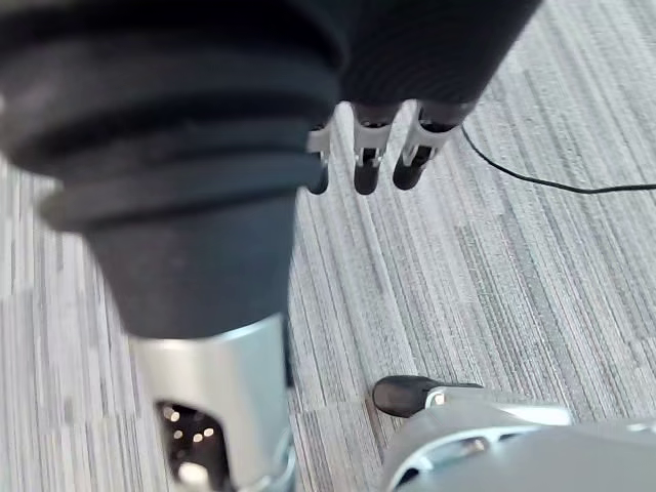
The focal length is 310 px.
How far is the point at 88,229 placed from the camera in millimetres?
56

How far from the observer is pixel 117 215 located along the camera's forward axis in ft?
0.174

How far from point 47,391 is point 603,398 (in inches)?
44.25

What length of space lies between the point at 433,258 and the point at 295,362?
31.6cm

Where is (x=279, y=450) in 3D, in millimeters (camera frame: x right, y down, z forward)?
(-10, 48, 76)

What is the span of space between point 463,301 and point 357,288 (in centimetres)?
18.4

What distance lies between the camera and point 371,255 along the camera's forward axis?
58.4 centimetres

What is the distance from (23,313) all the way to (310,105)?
1117 mm

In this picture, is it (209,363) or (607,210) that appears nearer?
(209,363)

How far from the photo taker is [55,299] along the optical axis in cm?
78.9

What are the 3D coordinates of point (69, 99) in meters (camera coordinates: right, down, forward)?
(-0.041, -0.026, 0.050)

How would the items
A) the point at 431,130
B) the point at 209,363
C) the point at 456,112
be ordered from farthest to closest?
1. the point at 431,130
2. the point at 456,112
3. the point at 209,363

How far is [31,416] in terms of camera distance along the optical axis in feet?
2.431

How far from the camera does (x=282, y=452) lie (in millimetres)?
77

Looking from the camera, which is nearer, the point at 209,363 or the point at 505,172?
the point at 209,363

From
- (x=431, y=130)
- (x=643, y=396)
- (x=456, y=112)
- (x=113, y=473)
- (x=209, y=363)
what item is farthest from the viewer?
(x=113, y=473)

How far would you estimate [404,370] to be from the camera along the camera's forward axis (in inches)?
20.85

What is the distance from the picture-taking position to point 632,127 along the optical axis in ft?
1.657

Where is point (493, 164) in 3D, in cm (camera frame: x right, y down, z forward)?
(31.4, -16.6, 55.6)

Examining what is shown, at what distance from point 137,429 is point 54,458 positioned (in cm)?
25.7

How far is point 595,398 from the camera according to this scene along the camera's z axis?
0.456 meters

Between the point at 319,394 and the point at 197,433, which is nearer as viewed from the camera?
the point at 197,433

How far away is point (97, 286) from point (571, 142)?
1.034 m
